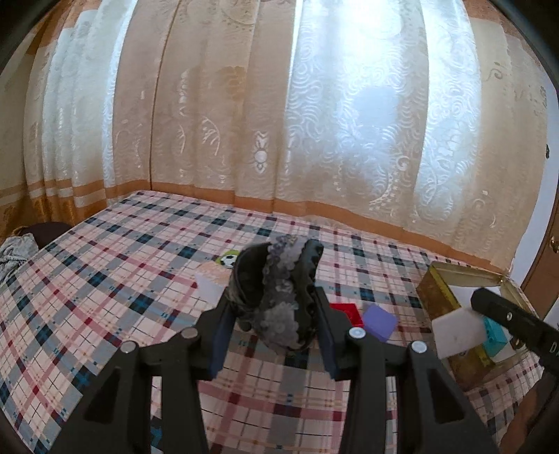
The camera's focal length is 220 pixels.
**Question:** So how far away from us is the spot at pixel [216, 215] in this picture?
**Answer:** approx. 396 millimeters

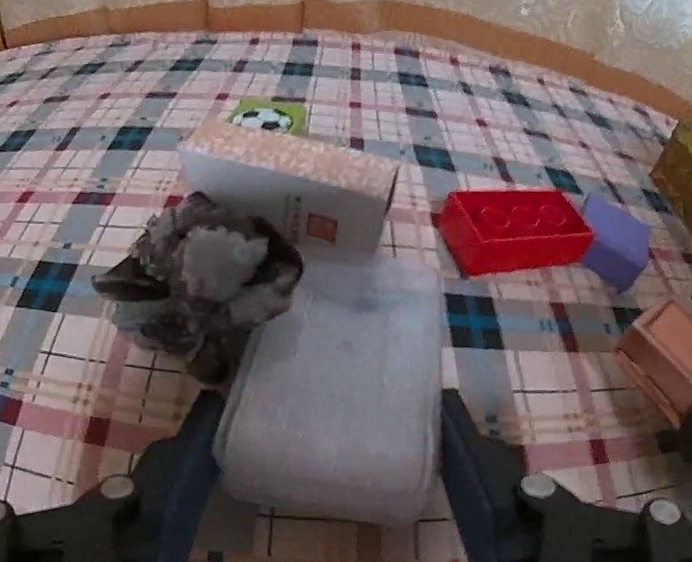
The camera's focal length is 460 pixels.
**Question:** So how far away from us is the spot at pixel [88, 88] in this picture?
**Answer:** approx. 261 millimeters

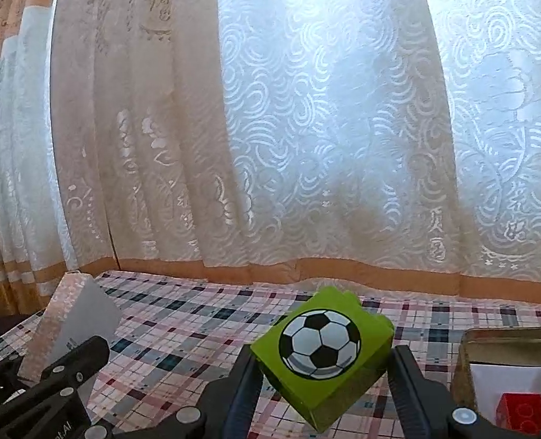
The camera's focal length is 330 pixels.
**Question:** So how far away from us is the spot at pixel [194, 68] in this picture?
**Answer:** approx. 396 millimeters

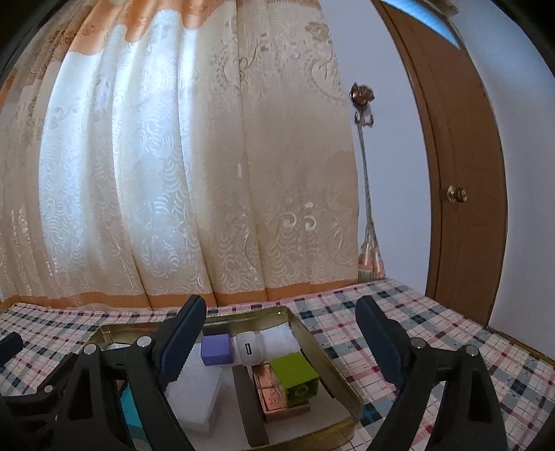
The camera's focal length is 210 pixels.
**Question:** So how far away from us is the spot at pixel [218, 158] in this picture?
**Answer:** approx. 344 millimeters

